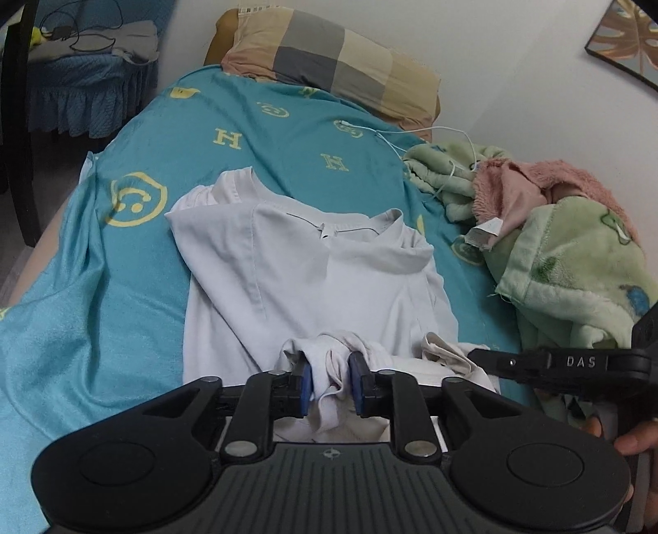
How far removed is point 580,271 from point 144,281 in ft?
1.60

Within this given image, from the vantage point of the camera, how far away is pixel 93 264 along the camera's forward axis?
17.5 cm

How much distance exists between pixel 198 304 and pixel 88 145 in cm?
107.4

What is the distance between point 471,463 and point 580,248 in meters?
0.43

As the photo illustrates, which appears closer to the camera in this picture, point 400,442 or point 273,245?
point 400,442

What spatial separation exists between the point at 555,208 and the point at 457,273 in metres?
0.19

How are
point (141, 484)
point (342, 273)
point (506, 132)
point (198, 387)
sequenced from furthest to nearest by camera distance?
point (506, 132) > point (342, 273) > point (198, 387) > point (141, 484)

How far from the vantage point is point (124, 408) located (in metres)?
0.14

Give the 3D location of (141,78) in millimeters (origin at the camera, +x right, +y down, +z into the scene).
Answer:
(-553, -605, 605)

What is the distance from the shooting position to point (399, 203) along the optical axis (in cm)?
47.2

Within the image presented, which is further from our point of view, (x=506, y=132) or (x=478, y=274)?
(x=506, y=132)

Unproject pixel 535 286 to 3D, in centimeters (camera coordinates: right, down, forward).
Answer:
(28.3, -0.2, 36.6)

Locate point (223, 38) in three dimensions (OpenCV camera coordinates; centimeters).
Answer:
(-32.7, -74.1, 64.7)

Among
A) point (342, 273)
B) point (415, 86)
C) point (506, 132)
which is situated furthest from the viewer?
point (506, 132)

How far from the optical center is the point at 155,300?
7.79 inches

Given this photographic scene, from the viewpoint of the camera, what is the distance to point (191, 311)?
0.20 meters

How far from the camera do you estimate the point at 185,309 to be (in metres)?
0.21

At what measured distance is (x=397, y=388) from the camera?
0.301 ft

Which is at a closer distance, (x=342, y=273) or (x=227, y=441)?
(x=227, y=441)

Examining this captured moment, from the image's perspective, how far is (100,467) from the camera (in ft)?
0.14

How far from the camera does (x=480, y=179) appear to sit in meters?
0.54

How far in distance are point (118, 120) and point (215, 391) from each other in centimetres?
90.8

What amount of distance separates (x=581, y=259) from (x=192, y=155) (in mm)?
530
